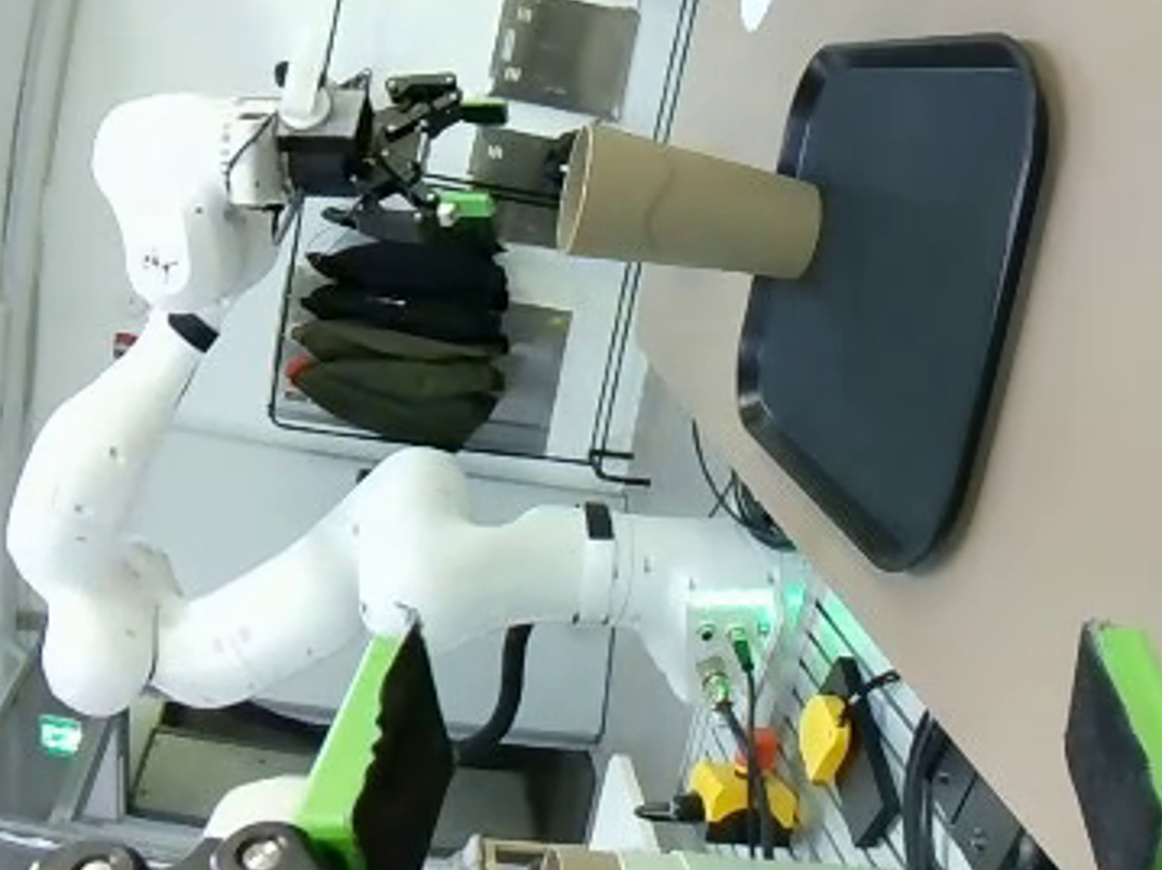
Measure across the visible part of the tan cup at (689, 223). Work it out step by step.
Actual span ≈ 7.2 cm
Edge pixels: (683, 267), (699, 154)
Apparent span = √((699 - 683)² + (267 - 154)²) = 114 px
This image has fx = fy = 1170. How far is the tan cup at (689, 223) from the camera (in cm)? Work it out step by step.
Distance = focal length × actual span / apparent span = 1170 × 7.2 / 114 = 73.9 cm
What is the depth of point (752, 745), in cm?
99.2
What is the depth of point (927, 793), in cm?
76.1
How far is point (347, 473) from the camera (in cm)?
447.0
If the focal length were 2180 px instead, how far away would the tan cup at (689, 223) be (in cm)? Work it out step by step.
Distance = focal length × actual span / apparent span = 2180 × 7.2 / 114 = 137.7 cm
